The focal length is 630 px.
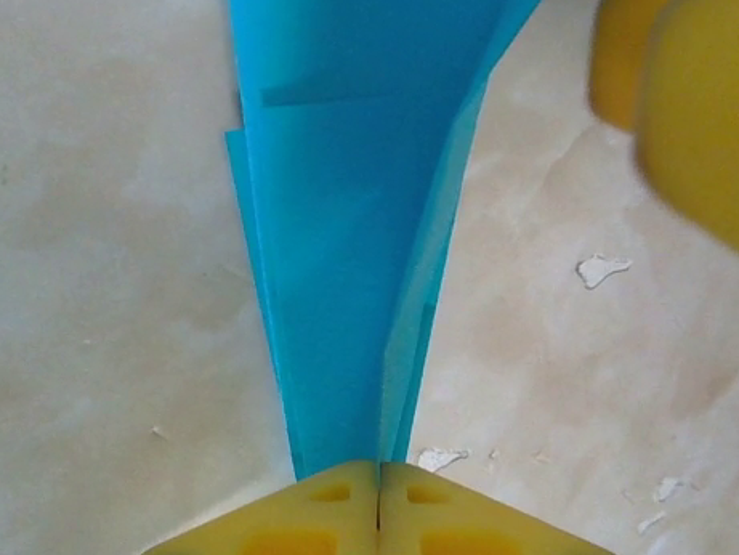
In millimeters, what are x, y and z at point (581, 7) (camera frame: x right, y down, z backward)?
(39, -50, -116)

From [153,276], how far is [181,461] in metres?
0.029

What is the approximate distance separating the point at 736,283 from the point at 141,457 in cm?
14.9

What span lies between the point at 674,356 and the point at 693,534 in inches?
2.42

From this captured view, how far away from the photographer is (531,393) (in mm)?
131

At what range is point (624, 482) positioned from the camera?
156mm

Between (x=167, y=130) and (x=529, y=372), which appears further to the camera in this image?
(x=529, y=372)

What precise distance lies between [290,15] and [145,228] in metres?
0.036

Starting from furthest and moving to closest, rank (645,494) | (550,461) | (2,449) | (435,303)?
(645,494) → (550,461) → (435,303) → (2,449)

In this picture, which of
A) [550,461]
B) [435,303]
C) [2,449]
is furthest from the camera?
[550,461]

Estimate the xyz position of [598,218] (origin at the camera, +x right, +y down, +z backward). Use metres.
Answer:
(0.048, -0.012, -0.130)

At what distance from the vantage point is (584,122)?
0.401 feet

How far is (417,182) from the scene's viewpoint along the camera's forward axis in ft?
0.341

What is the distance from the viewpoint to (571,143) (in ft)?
0.399

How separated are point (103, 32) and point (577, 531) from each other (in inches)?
5.62

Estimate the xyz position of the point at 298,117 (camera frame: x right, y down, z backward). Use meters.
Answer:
(-0.010, -0.023, -0.093)

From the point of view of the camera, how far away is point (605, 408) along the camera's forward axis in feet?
0.476

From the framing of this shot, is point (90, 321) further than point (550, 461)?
No

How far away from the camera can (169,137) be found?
0.275 ft

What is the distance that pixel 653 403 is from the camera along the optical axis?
6.09 inches

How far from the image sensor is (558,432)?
13.8 centimetres

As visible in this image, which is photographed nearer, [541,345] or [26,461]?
[26,461]

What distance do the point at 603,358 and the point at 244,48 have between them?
0.101 m
